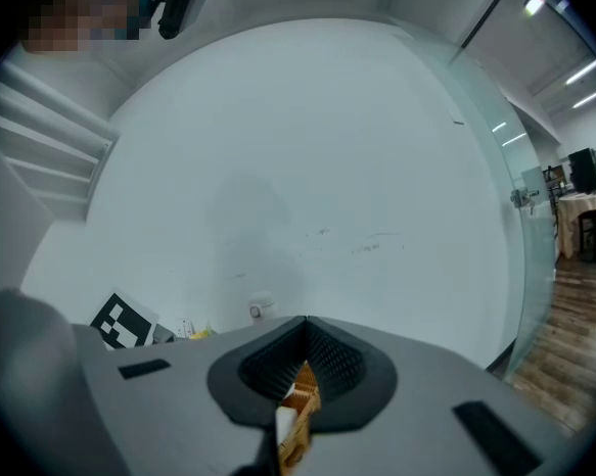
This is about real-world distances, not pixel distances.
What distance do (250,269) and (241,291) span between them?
7.4 cm

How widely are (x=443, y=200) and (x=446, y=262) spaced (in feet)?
0.661

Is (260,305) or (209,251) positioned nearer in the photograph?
(260,305)

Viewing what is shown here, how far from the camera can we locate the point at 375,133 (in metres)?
0.403

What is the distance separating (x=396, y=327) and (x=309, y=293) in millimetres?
298

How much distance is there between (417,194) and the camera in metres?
0.389

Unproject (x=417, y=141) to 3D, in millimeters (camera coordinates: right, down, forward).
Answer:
(401, -333, 389)

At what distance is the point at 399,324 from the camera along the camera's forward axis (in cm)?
38.2

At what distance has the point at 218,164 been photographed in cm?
44.0

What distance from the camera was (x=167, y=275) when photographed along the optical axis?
1.457 feet

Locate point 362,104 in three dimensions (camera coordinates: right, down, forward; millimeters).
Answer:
(214, -462, 408)

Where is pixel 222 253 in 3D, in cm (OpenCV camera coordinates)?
(-22.3, 4.6, 43.0)

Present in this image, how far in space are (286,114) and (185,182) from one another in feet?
1.323

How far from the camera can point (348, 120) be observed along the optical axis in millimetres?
411

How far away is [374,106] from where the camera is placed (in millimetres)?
404

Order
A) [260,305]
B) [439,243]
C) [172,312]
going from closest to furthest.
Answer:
[260,305]
[439,243]
[172,312]

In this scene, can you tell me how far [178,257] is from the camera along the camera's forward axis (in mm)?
442

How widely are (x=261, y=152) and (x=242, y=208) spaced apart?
180 millimetres

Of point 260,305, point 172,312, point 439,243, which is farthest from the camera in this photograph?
point 172,312

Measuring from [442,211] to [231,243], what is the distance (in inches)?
26.13

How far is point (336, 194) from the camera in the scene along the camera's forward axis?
41.1cm

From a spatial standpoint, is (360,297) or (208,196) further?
(208,196)

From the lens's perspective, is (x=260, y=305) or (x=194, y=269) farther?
(x=194, y=269)
